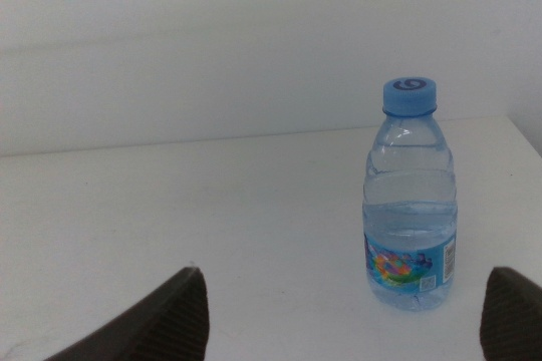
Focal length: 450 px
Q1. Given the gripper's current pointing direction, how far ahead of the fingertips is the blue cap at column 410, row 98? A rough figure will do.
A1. ~15cm

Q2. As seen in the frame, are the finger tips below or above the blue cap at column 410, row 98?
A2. below

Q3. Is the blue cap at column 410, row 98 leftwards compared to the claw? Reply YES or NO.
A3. NO

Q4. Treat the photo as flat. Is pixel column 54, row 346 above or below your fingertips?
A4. below

